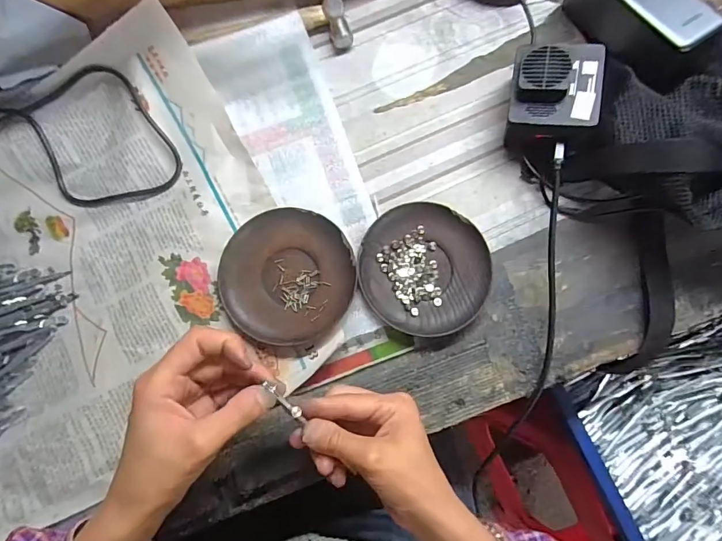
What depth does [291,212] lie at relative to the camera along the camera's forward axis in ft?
1.261

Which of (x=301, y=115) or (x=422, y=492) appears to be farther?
(x=301, y=115)

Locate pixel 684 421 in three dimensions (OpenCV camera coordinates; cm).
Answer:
(38.0, 17.8, 51.1)

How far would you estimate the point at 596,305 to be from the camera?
0.395 metres

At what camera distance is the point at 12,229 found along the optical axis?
392mm

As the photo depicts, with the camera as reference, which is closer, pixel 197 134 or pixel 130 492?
pixel 130 492

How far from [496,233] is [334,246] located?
0.151 meters

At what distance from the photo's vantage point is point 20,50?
396mm

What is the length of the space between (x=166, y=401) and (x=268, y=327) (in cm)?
12.0

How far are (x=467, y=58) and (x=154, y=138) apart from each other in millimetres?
311

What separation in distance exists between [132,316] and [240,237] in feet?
0.383

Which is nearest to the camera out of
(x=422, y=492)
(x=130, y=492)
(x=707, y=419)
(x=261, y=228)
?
(x=130, y=492)

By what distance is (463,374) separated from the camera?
15.13 inches

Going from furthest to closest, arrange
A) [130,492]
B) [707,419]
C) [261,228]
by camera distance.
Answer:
[707,419] > [261,228] > [130,492]

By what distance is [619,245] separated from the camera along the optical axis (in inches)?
15.75

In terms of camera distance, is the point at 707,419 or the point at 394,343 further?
the point at 707,419

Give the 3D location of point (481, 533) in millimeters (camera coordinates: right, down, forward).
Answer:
(80, 174, 288)

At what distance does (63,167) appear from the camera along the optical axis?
397 millimetres

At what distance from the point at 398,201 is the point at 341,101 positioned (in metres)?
0.113

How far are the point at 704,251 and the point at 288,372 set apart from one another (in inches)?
15.58

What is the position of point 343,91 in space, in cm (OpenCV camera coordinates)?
(-1.7, -17.3, 42.0)

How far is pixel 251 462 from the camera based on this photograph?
0.354 m

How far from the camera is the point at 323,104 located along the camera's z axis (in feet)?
1.370
